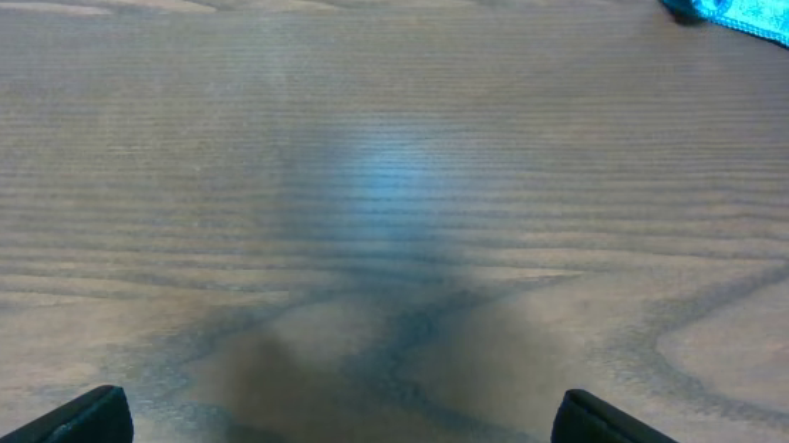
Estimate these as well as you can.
end effector lateral offset to the blue cloth @ (749, 14): 25.0 cm right.
Wrist-cam up/down from the tool axis toward the blue cloth @ (749, 14): Up.
